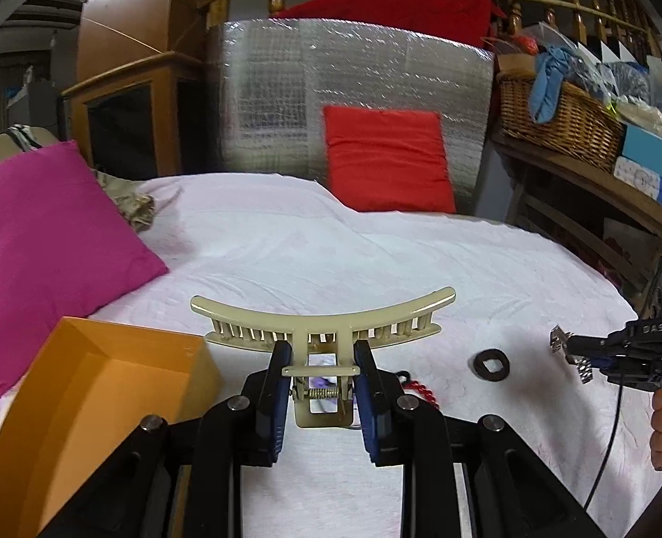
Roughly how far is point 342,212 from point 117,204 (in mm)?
469

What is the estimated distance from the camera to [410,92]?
32.83 inches

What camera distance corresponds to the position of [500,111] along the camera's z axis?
0.806 m

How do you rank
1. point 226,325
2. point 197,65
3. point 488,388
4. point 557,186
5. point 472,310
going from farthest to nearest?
1. point 557,186
2. point 197,65
3. point 472,310
4. point 488,388
5. point 226,325

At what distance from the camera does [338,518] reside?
15.1cm

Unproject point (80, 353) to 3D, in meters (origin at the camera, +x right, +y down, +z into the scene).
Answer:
(-0.296, 0.099, 0.232)

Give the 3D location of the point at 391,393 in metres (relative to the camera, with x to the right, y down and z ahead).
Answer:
(0.020, 0.040, 0.085)

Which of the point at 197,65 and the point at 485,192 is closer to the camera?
the point at 197,65

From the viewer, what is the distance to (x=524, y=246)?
1.894ft

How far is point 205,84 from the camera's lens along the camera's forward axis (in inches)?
30.31

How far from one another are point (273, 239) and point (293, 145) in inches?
22.36

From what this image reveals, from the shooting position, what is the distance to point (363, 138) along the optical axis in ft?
2.720

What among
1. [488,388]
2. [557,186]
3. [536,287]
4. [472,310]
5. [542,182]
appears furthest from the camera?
[542,182]

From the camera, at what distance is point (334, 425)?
0.380 feet

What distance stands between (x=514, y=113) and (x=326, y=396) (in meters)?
0.978

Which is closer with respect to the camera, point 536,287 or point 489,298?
point 489,298

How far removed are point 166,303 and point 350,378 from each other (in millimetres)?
339

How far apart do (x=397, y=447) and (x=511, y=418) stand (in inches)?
9.67

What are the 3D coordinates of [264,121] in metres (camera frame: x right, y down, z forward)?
(-0.226, -0.514, 0.885)

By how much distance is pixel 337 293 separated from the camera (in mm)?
390

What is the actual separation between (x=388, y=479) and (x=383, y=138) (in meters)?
0.874

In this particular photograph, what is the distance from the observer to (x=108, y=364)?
0.790ft

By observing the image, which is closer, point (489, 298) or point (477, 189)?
point (489, 298)
